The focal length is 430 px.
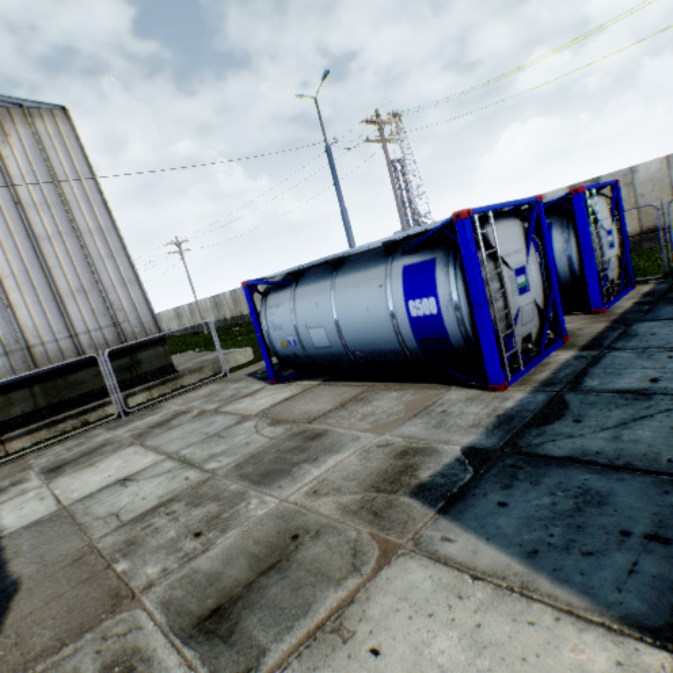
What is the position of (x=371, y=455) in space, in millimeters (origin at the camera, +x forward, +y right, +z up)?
(6162, 488, -1696)

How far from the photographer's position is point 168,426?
10686 millimetres

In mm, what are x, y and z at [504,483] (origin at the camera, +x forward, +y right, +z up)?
(4666, 1781, -1575)

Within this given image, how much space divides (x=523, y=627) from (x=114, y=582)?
4.12m

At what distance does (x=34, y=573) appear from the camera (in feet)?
17.2

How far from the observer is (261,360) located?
17.8m

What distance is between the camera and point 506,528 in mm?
3959

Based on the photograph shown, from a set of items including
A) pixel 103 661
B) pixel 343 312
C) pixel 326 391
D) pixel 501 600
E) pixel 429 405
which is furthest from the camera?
pixel 326 391

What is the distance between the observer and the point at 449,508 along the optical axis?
447cm

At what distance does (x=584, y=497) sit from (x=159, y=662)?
3.97m

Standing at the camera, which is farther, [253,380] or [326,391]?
[253,380]

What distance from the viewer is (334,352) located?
1019 cm

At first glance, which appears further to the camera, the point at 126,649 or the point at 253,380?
the point at 253,380

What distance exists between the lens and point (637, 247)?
19.7 meters

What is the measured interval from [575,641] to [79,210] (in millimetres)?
18439

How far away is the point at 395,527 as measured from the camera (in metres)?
4.38

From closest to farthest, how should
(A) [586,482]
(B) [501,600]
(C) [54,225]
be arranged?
(B) [501,600], (A) [586,482], (C) [54,225]

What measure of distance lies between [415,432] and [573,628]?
3.75m

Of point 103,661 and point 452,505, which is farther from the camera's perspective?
point 452,505

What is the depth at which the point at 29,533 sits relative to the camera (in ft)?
21.2

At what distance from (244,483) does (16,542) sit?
11.7 feet

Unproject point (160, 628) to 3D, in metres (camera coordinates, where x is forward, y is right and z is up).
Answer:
(3.75, -1.56, -2.60)

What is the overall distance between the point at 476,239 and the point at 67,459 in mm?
10312
